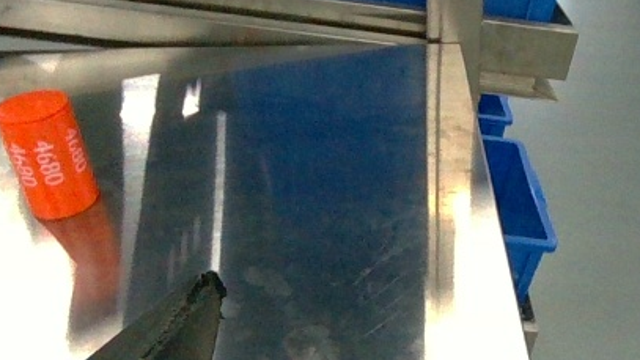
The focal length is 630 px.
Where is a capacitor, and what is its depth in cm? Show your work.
Pixel: (46, 153)
Endpoints: (25, 92), (70, 217)
Span in the image = sqrt((70 - 25)**2 + (217 - 92)**2) = 133 px
True span ~ 9.4 cm
Distance from the camera = focal length * true span / span in the image = 630 * 9.4 / 133 = 44.5 cm
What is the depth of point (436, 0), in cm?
72.7
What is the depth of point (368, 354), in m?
0.350
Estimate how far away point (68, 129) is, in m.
0.440
